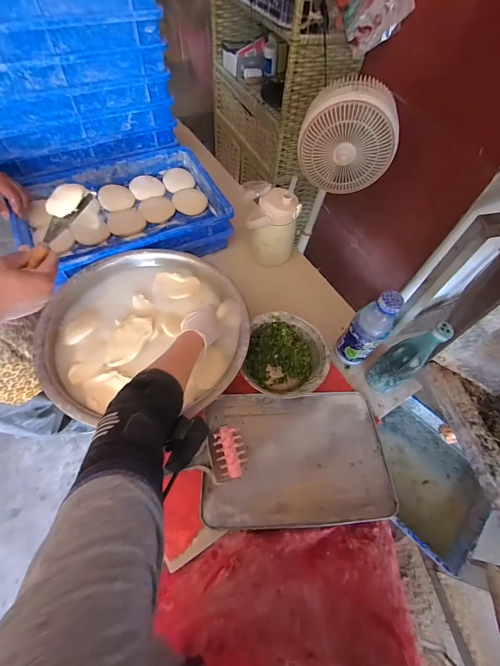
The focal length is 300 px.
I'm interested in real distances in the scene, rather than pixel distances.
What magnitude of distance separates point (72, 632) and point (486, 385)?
26.46 inches

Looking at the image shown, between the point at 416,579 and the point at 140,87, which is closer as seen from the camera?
the point at 140,87

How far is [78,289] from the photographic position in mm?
617

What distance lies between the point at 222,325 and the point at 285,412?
0.222 m

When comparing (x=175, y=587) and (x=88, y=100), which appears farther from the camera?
(x=88, y=100)

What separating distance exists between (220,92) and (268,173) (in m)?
0.491

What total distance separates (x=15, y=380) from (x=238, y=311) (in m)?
0.589

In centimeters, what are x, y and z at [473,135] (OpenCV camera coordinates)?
(60.6, -53.6, 82.4)

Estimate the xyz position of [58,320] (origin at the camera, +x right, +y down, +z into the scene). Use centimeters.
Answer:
(-37.4, -2.5, 59.3)

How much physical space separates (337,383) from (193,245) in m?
0.472

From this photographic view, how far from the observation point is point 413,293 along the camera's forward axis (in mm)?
1108

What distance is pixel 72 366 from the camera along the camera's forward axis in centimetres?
54.7

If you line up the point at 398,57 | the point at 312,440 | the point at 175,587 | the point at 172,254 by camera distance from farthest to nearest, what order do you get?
1. the point at 398,57
2. the point at 172,254
3. the point at 312,440
4. the point at 175,587

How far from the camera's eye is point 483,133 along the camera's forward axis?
2.615ft

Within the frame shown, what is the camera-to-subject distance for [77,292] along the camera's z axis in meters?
0.614

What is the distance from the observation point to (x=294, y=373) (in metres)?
0.662

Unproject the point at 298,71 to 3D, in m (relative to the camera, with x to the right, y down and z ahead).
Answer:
(0.149, -0.800, 0.930)

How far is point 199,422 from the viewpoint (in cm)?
39.4

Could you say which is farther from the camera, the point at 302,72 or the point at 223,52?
the point at 223,52

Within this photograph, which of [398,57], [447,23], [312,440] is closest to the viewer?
[312,440]

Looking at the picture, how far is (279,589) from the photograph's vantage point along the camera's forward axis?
44.7cm

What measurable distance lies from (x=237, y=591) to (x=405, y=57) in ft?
4.583

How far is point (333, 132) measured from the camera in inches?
30.52
